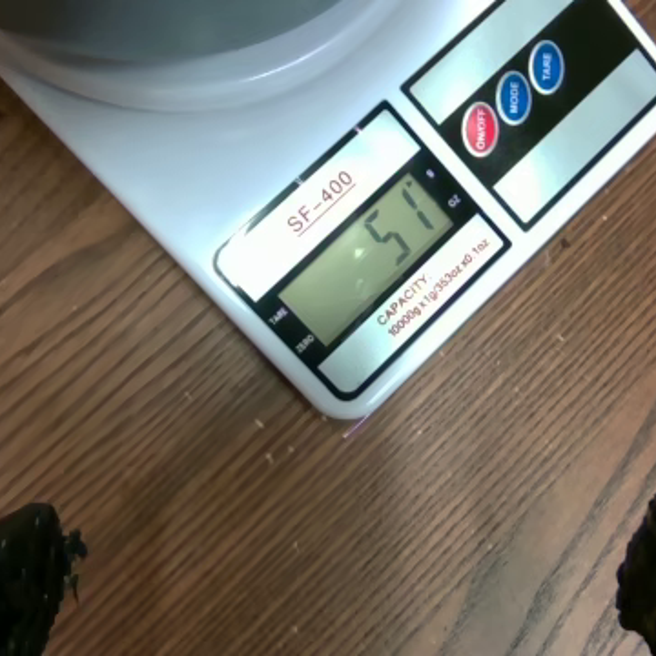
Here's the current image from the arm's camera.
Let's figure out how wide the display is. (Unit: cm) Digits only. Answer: 2.0
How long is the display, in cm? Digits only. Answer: 5.1
